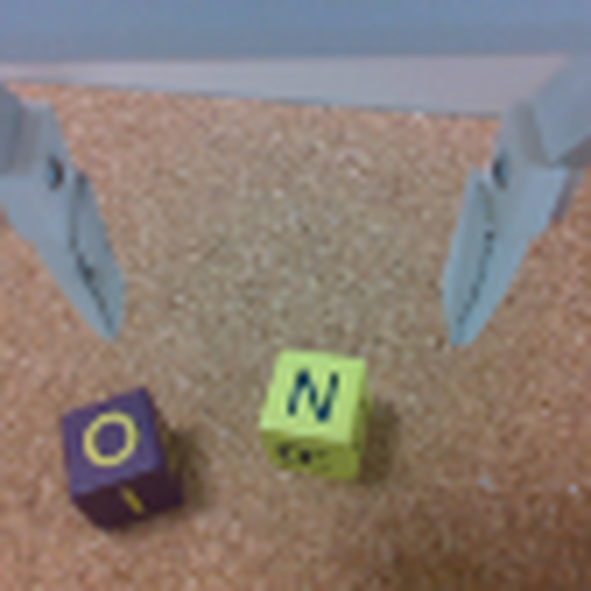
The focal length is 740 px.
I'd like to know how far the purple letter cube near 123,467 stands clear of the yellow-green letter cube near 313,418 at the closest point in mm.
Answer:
roughly 35 mm
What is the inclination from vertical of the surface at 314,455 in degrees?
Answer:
roughly 2°
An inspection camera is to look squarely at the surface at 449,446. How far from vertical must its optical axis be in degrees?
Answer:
roughly 0°
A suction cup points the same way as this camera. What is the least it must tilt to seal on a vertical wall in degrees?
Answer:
roughly 53°
